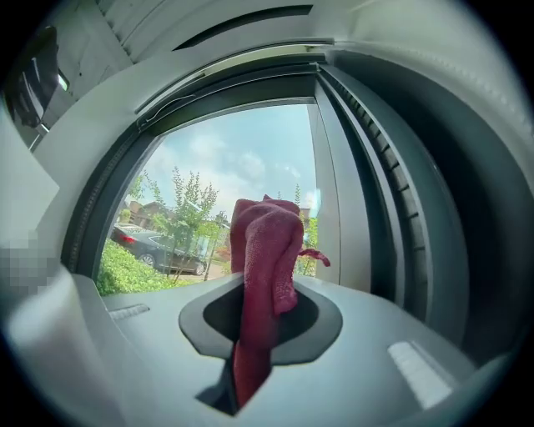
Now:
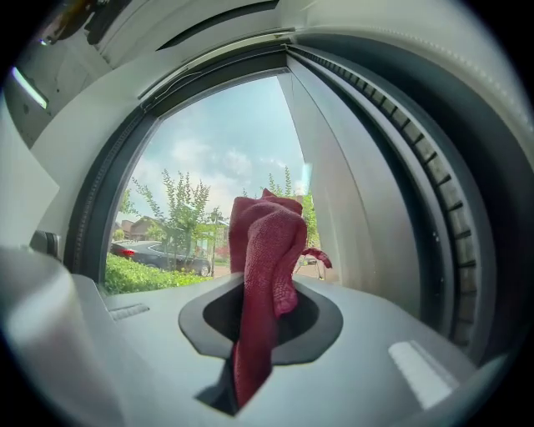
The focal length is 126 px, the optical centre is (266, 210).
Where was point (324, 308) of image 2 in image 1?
on the gripper
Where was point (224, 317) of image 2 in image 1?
on the gripper
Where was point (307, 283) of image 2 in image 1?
on the gripper
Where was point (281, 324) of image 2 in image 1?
on the gripper
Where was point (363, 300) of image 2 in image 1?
on the gripper
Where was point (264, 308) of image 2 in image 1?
on the gripper
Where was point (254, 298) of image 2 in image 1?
on the gripper
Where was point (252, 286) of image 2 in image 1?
on the gripper
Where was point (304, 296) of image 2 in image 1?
on the gripper
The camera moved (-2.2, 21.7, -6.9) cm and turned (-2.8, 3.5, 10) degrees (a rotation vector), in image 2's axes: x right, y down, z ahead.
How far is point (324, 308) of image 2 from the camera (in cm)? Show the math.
Match in image 1: it moves with the camera, so can't triangulate
Depth by eye ≈ 5.2 cm
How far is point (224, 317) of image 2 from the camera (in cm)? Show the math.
Match in image 1: it moves with the camera, so can't triangulate
Depth by eye ≈ 6.4 cm
